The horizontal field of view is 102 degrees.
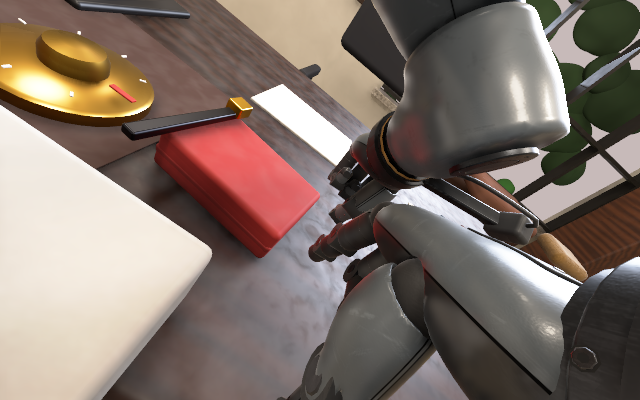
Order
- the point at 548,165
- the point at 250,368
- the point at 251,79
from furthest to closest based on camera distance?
the point at 548,165
the point at 251,79
the point at 250,368

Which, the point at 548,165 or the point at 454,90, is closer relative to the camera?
the point at 454,90

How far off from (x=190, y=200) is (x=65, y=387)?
258 millimetres

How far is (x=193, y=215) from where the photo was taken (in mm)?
338

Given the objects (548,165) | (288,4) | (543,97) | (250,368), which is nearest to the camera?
(543,97)

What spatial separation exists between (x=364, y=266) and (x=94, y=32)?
58.9cm

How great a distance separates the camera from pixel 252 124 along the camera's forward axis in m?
0.554

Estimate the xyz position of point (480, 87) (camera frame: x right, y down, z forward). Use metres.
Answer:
(0.075, -0.053, 0.122)

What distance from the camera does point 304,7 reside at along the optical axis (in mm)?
2399

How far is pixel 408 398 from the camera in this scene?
35.3 centimetres

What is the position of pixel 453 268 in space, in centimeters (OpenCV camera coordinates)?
(3.5, 1.8, 6.9)

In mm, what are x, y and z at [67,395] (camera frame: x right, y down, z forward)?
(-107, 83, 111)

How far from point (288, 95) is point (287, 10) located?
226.1 cm

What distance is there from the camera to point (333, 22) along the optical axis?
240.3 centimetres

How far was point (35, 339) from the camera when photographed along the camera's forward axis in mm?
116

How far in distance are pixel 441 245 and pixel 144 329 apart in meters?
0.156

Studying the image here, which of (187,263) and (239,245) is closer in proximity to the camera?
(187,263)

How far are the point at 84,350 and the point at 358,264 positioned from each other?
0.145 meters

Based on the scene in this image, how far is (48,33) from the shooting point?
12.32 inches

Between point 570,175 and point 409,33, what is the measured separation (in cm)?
424.2

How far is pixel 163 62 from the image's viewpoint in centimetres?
50.0

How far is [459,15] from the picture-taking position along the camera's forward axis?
0.133 meters

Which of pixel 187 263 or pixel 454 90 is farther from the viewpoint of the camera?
pixel 187 263
